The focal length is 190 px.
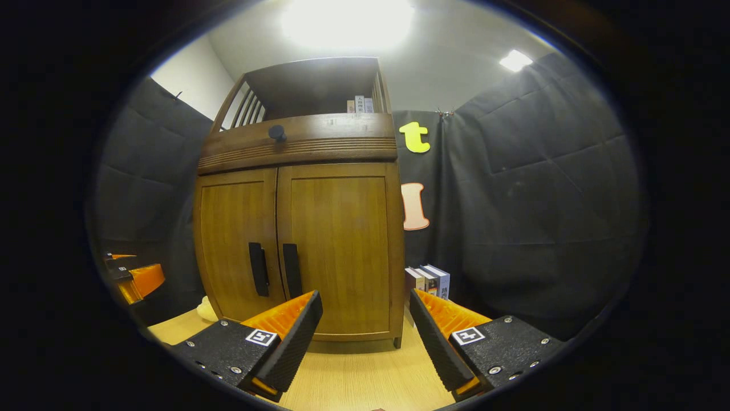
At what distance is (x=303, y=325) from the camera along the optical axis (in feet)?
0.304

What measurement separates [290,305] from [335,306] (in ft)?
1.044

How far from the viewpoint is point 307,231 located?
378mm

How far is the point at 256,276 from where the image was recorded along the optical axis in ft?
1.050

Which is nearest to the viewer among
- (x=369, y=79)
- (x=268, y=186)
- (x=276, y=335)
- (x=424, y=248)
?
(x=276, y=335)

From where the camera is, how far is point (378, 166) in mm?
406

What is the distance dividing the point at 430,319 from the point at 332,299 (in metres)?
0.341

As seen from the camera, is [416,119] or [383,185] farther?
[416,119]

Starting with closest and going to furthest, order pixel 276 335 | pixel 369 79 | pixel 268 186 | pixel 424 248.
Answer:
1. pixel 276 335
2. pixel 268 186
3. pixel 369 79
4. pixel 424 248

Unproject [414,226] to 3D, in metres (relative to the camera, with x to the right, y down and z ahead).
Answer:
(0.314, 0.122, 1.154)

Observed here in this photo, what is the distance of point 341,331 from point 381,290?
0.174 m

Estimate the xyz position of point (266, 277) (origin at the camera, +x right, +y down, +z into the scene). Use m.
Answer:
(-0.220, 0.168, 0.335)

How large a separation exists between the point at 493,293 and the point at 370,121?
0.950 m

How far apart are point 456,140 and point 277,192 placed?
1134 millimetres

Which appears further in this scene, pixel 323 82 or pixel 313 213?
pixel 323 82

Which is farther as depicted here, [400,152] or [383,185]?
[400,152]

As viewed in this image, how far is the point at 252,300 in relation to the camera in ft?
1.129

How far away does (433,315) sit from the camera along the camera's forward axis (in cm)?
9.7

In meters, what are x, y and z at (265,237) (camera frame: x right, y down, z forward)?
(-0.226, 0.070, 0.363)

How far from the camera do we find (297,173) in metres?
0.387

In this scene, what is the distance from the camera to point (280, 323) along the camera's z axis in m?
0.083

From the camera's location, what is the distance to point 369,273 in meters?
0.383

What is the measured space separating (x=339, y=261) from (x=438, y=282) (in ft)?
1.137
